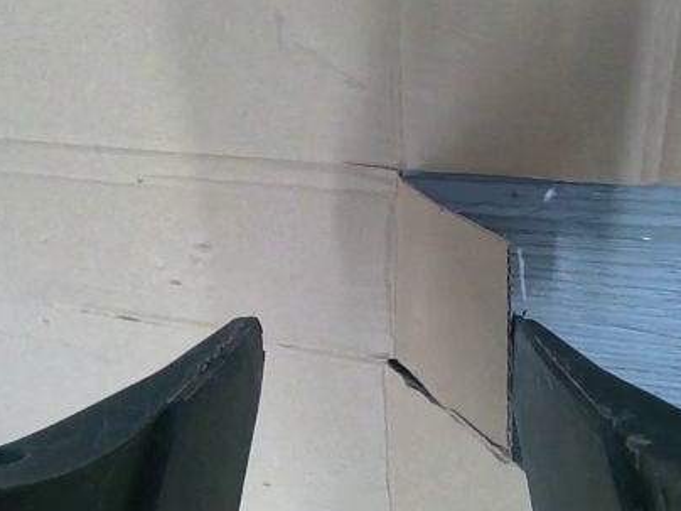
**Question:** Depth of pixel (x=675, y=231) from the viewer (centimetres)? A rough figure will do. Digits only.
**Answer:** 16

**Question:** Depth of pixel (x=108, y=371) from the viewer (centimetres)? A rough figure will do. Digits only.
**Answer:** 26

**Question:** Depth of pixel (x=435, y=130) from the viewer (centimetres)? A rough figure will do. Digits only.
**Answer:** 17

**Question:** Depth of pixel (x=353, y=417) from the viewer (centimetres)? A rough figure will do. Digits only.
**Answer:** 22

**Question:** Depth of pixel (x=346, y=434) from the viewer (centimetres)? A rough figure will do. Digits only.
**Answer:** 23

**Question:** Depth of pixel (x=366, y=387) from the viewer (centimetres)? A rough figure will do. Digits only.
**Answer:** 22

